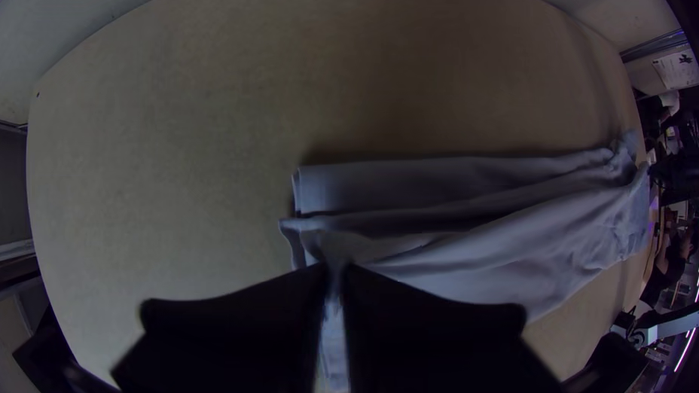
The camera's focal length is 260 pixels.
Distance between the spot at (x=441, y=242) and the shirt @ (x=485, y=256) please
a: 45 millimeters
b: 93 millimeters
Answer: a
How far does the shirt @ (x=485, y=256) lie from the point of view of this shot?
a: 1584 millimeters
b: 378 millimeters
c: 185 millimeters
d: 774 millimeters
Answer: c
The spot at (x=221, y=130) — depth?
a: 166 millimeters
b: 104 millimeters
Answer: a
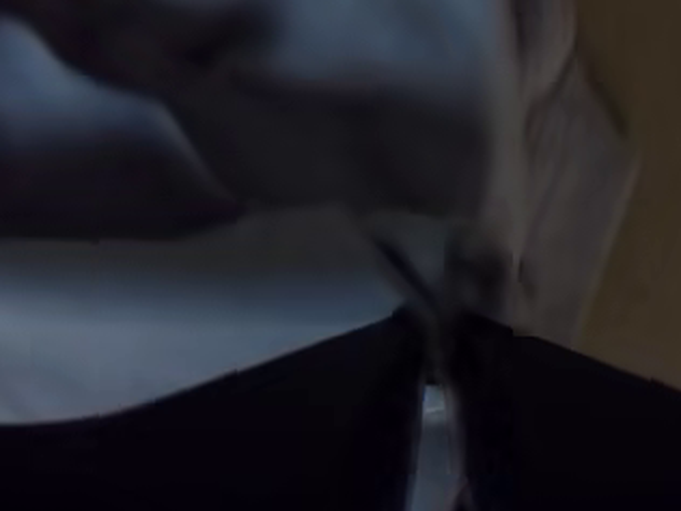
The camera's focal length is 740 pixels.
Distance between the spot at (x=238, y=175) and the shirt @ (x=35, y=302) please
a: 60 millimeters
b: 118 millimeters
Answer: a
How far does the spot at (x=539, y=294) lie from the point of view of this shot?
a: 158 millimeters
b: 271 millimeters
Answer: a
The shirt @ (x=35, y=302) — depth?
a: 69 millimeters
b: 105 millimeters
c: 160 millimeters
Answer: c
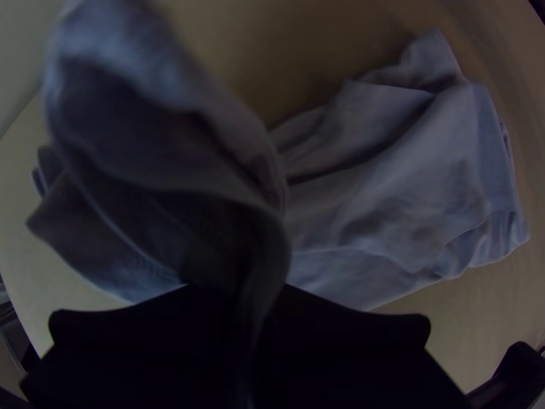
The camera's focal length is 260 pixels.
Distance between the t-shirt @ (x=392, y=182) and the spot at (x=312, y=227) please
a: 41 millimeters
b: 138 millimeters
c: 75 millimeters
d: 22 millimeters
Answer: c
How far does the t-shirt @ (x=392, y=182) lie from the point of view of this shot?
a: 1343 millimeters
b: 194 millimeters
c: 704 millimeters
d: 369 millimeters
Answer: b
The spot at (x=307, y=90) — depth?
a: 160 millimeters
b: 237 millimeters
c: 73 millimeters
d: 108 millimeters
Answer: b
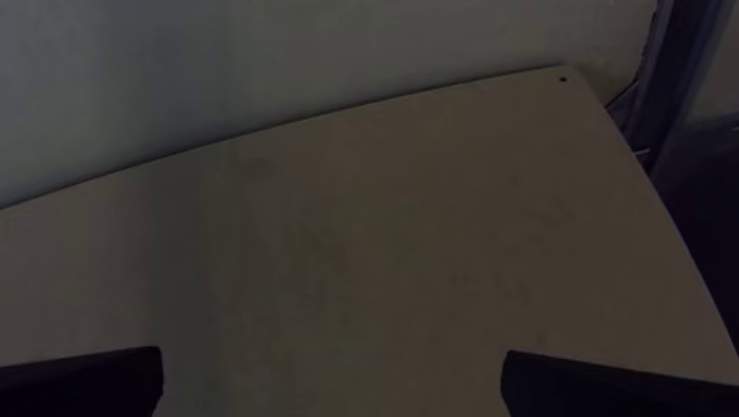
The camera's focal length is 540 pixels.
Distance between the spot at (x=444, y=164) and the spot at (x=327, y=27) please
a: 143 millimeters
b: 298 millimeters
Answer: a
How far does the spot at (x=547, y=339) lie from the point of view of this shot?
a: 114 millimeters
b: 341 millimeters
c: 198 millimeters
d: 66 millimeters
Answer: b
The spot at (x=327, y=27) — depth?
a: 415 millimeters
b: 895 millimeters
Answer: a
